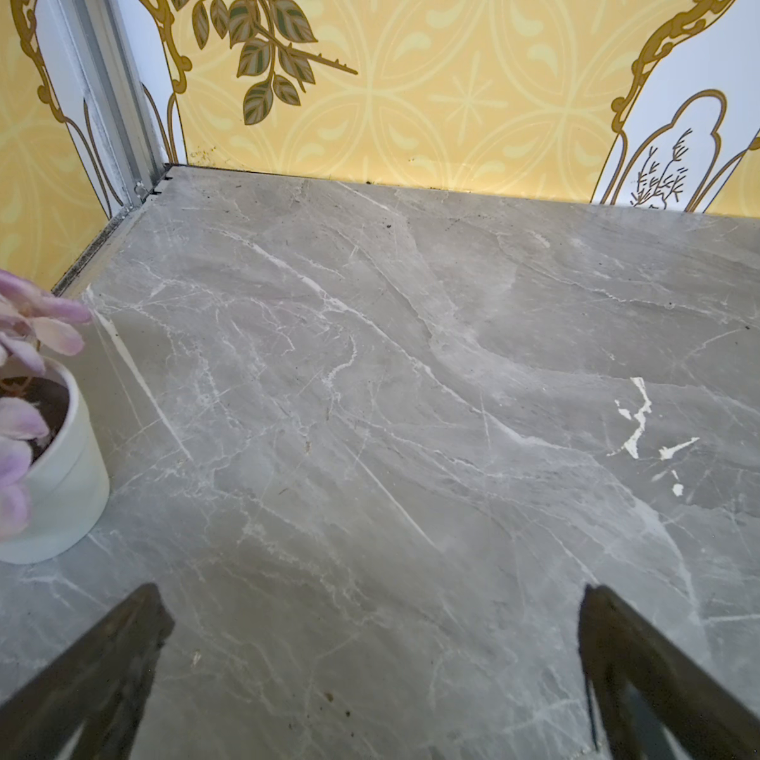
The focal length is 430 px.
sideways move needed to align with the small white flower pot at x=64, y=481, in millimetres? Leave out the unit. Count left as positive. +114
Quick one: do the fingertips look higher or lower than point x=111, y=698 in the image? higher
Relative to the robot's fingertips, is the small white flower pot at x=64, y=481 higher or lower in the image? higher
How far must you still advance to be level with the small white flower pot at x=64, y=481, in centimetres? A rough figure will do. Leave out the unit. 6
